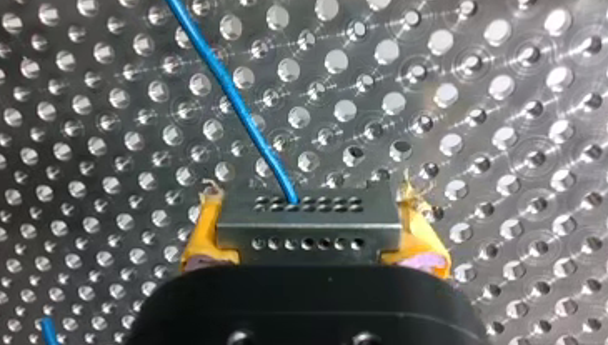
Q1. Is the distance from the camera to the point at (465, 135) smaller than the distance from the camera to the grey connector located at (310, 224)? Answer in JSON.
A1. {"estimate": false}

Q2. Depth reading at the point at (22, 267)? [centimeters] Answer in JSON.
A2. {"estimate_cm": 28.2}

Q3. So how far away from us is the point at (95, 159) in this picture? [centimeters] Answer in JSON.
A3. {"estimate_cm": 24.4}

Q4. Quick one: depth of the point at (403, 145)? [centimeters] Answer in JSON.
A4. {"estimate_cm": 20.8}

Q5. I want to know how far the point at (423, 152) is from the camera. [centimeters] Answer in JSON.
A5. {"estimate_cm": 20.7}

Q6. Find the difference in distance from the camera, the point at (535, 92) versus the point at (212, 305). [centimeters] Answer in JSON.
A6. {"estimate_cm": 10.8}

